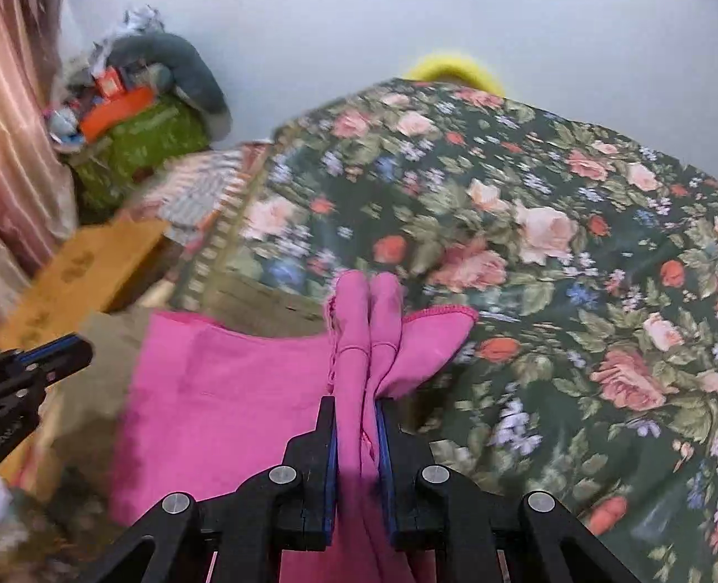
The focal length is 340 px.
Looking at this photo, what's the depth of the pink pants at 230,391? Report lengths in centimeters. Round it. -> 20 cm
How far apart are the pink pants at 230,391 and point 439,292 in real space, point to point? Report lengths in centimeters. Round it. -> 16 cm
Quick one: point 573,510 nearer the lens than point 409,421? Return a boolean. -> True
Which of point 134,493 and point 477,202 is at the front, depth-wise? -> Point 134,493
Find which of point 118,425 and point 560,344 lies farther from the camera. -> Point 118,425
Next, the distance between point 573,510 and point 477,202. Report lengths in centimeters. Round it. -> 23 cm
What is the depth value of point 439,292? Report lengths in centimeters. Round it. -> 26 cm
